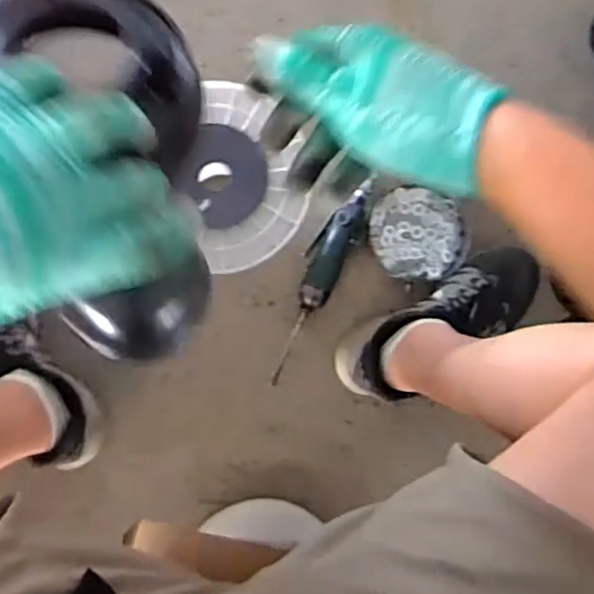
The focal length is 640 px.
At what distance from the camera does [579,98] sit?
2.859 ft

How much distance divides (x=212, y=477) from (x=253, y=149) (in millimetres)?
423

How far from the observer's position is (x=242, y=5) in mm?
837

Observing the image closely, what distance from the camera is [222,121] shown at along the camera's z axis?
629 mm

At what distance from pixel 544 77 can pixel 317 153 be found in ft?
2.051

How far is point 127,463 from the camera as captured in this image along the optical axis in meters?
0.814

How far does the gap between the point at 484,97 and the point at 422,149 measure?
0.126 ft

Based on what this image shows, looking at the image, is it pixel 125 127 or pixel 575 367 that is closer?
pixel 125 127

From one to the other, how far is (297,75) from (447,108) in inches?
3.11

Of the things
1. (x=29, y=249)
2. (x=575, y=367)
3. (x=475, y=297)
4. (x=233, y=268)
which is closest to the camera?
(x=29, y=249)

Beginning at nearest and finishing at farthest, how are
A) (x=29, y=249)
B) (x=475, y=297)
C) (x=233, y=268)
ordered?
(x=29, y=249), (x=233, y=268), (x=475, y=297)

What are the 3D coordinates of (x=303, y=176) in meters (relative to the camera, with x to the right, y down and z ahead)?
(0.004, -0.080, 0.400)

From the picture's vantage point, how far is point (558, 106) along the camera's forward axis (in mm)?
864

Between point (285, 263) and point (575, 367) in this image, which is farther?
point (285, 263)

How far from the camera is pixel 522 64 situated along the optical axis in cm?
88.4

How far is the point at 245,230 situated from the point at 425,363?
26.2 centimetres

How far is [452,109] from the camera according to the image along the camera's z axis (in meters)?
0.301

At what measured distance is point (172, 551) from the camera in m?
0.615

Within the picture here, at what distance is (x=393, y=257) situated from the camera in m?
0.852

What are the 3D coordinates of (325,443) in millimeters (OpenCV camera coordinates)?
(35, 176, 844)

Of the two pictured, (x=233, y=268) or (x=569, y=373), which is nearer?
(x=569, y=373)

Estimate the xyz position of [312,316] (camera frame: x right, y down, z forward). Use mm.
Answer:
(20, 17, 845)

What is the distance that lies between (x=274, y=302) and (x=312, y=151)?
458 millimetres
